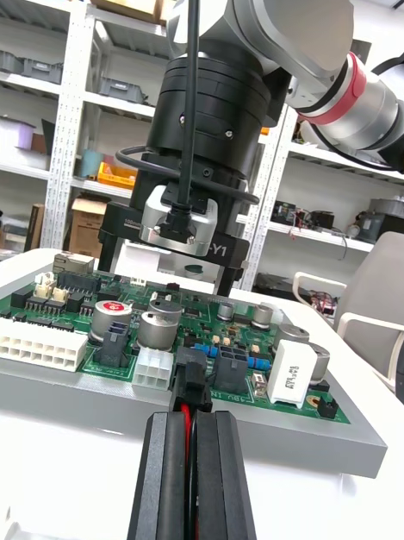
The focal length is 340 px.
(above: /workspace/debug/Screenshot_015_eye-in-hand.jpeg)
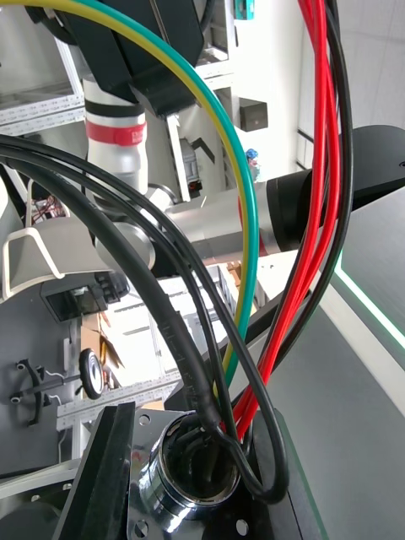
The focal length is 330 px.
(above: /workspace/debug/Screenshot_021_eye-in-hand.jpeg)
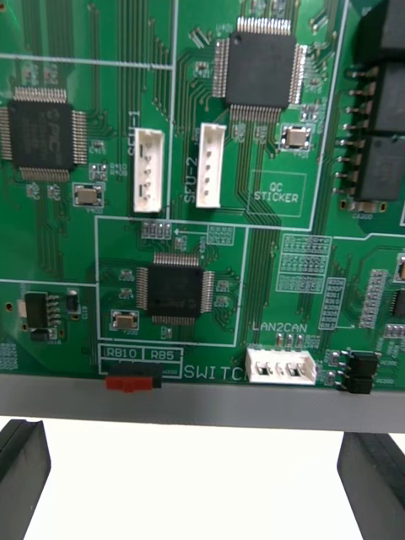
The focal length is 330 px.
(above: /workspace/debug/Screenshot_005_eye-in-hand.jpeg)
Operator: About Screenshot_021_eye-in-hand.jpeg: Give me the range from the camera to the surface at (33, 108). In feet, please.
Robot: 6.9 ft.
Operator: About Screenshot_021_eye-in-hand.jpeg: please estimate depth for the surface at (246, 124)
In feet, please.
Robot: 8.2 ft.
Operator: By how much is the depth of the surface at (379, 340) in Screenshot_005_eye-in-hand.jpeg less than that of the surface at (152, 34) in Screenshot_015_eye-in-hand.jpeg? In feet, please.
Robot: 6.9 ft.
